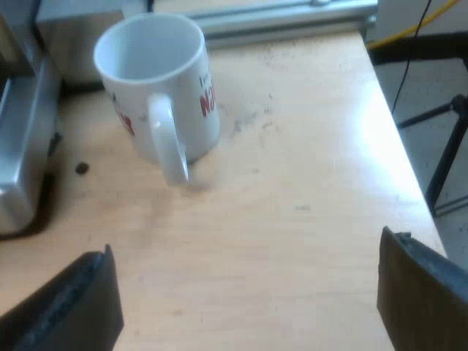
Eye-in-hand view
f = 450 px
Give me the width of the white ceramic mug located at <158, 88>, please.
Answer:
7.6 centimetres
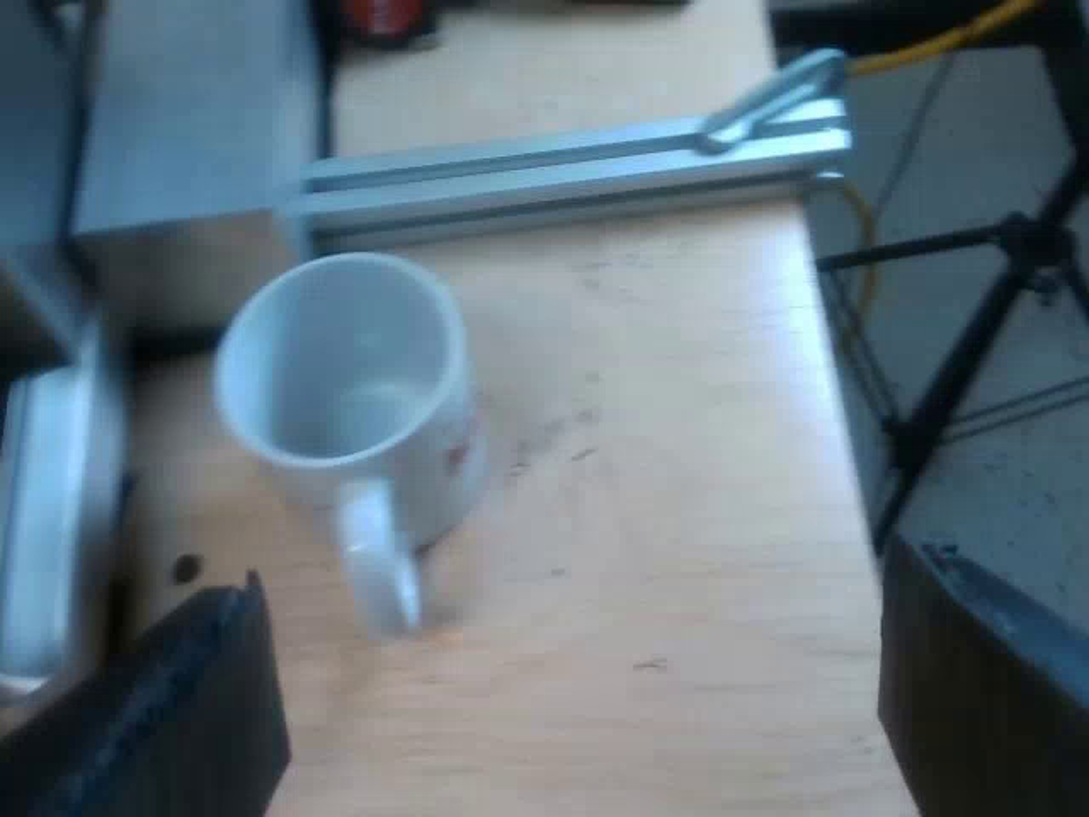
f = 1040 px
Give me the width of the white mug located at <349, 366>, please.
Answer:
7.2 centimetres
